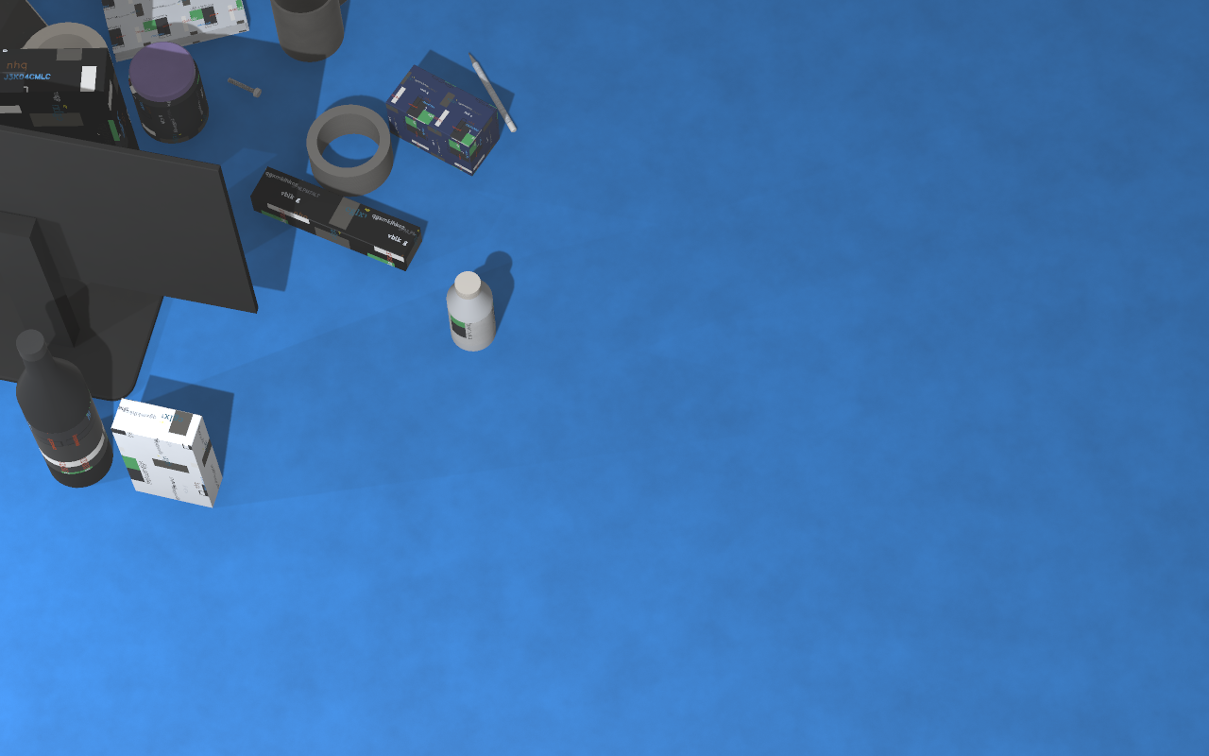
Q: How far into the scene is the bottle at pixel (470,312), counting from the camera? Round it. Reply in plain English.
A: Looks like 3.3 m.
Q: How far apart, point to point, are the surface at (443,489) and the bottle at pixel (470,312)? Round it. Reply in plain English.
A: That's roughly 0.2 m.
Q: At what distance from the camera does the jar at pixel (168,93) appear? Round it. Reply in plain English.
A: The depth is 3.4 m.
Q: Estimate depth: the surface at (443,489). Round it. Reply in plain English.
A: The depth is 3.3 m.
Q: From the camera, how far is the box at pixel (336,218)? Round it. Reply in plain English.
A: Maybe 3.4 m.
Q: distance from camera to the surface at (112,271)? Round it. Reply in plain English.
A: I'd estimate 3.2 m.
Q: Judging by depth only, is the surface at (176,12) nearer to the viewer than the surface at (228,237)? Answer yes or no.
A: no
